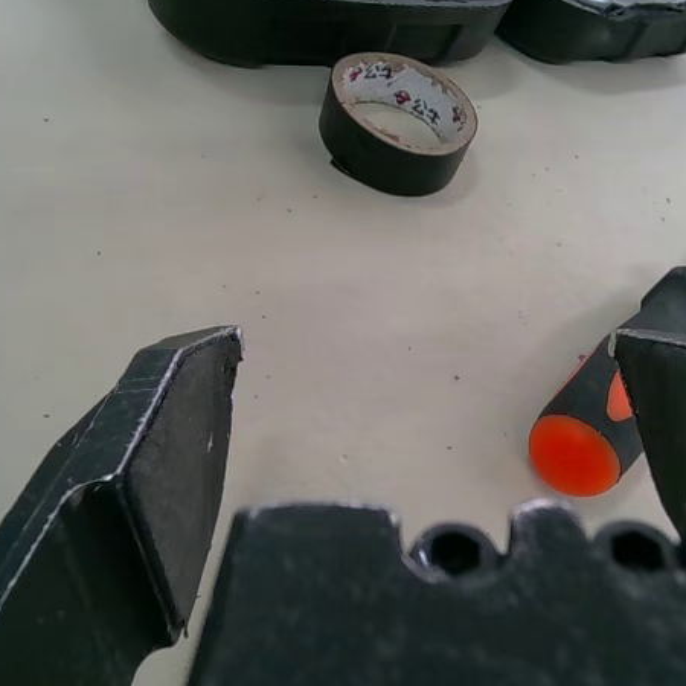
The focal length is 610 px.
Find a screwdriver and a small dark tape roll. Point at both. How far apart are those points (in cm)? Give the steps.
Screwdriver: pixel (584, 439), depth ~ 13.2 cm
Small dark tape roll: pixel (394, 165), depth ~ 18.2 cm
Offset across the image ~ 8.4 cm
Depth offset = 18.2 - 13.2 = 5.0 cm
Straight-line distance = sqrt(offset across the image**2 + depth offset**2) = sqrt(8.4**2 + 5.0**2) = 9.8 cm
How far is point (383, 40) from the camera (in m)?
0.21
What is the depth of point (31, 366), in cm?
12.2
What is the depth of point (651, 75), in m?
0.29
